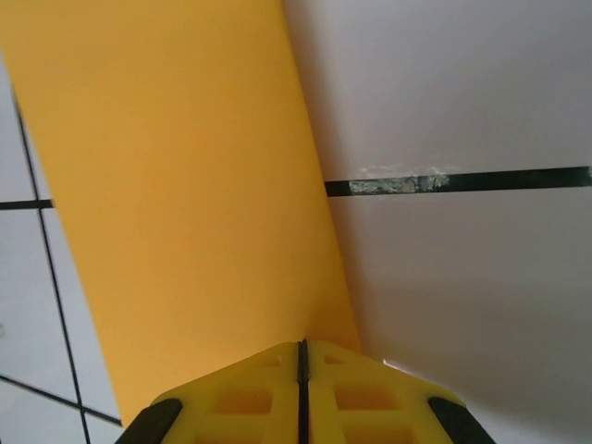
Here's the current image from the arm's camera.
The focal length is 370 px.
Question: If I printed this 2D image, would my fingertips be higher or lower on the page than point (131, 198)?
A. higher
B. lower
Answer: B.

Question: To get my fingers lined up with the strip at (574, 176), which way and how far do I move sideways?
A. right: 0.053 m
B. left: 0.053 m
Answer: A.

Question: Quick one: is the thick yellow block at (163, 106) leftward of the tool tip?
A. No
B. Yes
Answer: B.

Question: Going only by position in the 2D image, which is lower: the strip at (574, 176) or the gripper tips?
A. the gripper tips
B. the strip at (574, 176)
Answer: A.

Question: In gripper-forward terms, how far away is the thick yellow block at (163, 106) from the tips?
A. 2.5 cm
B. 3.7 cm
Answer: B.

